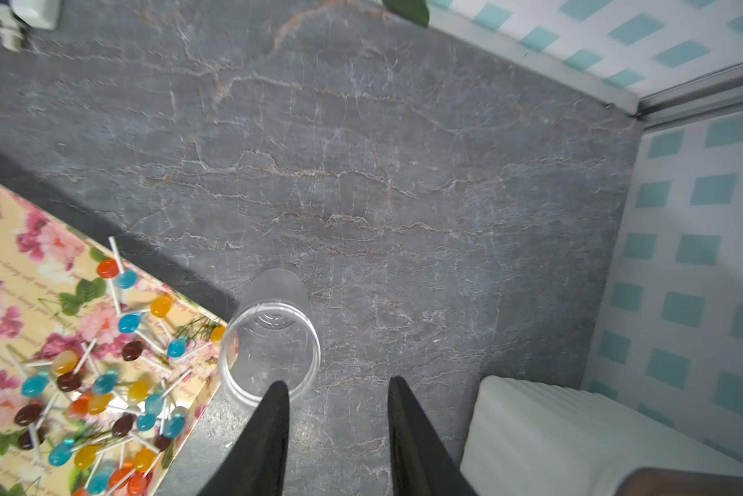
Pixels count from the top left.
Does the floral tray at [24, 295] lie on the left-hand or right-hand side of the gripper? left
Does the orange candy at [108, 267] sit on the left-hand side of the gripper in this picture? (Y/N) Y
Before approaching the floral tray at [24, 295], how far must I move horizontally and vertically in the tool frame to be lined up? 24.5 cm left and 4.5 cm down
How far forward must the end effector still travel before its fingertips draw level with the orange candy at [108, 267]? 12.6 cm
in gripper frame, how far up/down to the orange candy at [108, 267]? 2.7 cm down
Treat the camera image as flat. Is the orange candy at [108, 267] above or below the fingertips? above
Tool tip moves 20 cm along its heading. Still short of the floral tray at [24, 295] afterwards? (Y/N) N
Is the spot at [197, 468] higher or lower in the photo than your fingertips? lower
